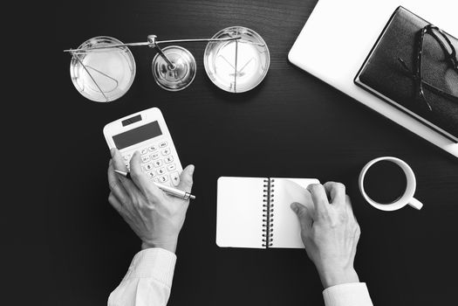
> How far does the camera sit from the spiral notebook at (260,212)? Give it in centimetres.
98.7 cm
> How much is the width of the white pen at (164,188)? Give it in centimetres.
1.0 cm
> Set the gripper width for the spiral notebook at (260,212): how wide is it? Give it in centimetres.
15.9 cm
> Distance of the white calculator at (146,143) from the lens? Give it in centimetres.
97.5 cm
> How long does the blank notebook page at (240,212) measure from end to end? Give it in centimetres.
11.4 cm
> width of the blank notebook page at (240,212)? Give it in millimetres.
75 mm
